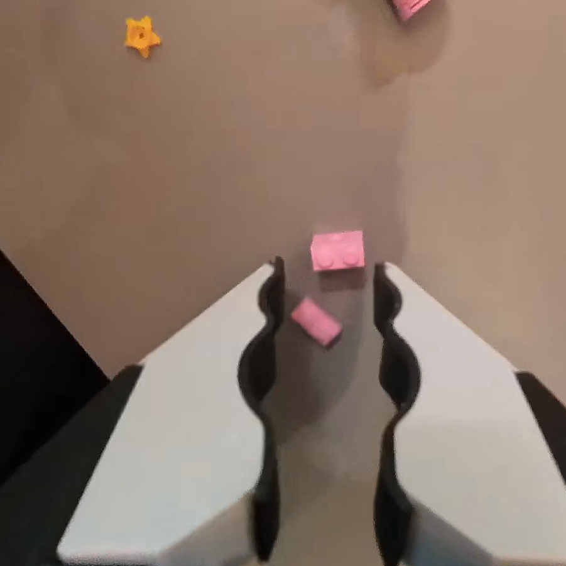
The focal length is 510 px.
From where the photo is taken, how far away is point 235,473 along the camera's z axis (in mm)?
73

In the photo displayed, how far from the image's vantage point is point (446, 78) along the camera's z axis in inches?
5.69

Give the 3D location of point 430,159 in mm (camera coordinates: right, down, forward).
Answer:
(46, -37, 153)

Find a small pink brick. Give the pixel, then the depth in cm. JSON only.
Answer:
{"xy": [337, 250], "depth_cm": 15.6}

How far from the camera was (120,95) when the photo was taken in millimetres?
160

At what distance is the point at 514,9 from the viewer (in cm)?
13.6

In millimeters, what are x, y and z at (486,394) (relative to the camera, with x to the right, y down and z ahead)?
(36, 20, 83)

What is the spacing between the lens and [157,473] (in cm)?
7.4

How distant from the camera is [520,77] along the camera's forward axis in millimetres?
141

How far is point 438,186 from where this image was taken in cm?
15.5

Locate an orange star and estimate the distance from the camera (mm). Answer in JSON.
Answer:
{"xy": [141, 35], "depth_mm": 153}

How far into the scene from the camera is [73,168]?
0.559 feet
